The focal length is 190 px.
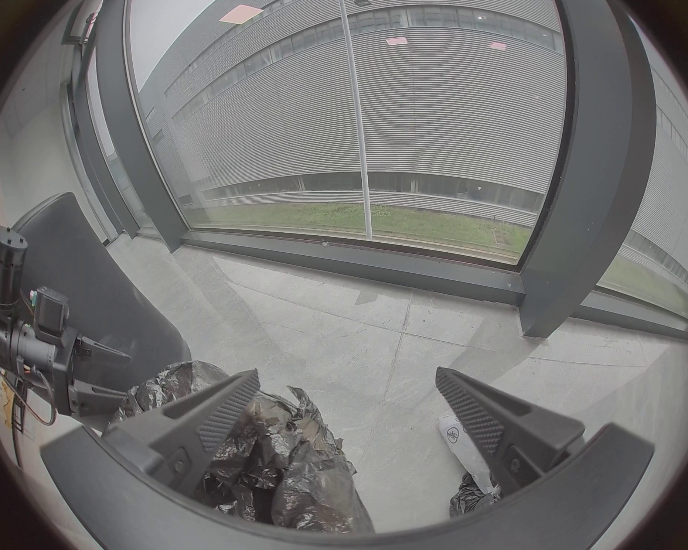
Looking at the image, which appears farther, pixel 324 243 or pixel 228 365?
pixel 324 243

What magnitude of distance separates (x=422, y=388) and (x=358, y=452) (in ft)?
0.49

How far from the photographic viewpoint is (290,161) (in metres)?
0.43

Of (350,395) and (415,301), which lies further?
(415,301)

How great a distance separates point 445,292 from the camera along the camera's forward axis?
0.42 meters

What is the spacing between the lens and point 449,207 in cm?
37.0

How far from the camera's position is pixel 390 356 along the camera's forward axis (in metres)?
0.34

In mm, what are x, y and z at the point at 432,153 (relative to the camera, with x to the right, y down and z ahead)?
(170, -234, 311)

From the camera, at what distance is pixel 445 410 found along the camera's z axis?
25.2 cm

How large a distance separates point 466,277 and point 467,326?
107 mm

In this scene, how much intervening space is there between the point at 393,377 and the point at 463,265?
0.998ft

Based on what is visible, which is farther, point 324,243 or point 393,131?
point 324,243

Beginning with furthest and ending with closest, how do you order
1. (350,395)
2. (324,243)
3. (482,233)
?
(324,243) → (482,233) → (350,395)

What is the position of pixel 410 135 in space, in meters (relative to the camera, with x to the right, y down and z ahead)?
(0.126, -0.264, 0.304)

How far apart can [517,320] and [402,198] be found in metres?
0.38

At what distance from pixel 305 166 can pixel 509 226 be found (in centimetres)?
49.5

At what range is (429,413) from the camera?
9.97 inches

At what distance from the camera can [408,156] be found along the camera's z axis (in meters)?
0.33

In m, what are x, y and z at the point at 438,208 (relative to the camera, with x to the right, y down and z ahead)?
(0.206, -0.147, 0.383)

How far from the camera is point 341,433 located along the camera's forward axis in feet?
0.83

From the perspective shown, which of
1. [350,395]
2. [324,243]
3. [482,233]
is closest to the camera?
[350,395]

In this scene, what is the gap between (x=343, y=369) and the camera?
0.33m

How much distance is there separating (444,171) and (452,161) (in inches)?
1.01
